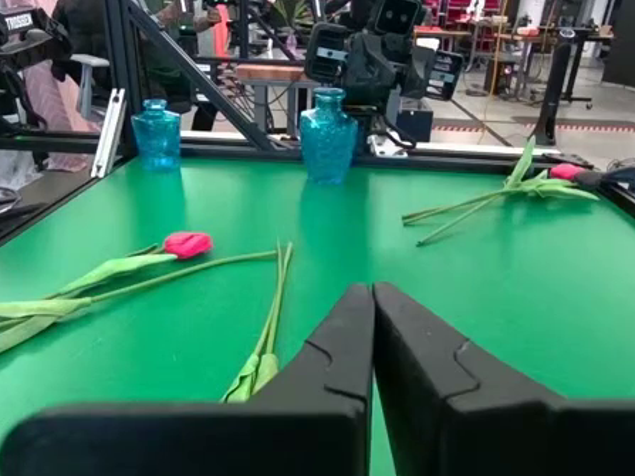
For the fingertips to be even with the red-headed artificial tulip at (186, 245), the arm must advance 12.3 in.
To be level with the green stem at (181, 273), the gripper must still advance 11.3 in.
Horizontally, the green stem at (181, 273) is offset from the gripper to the left.
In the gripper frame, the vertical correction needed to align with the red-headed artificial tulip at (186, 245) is 4.6 in down.
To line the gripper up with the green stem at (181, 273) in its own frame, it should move 5.3 in to the left and 5.3 in down.
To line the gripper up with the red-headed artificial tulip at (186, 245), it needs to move 5.3 in to the left.
